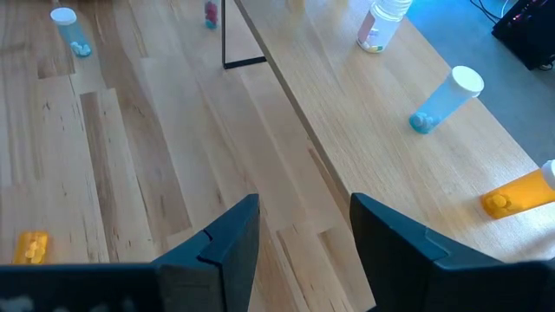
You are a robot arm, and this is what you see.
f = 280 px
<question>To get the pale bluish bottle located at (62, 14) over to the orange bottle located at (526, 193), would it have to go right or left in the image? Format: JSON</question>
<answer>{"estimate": "right"}</answer>
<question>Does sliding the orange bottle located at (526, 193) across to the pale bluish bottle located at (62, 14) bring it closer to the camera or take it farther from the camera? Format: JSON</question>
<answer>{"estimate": "farther"}</answer>
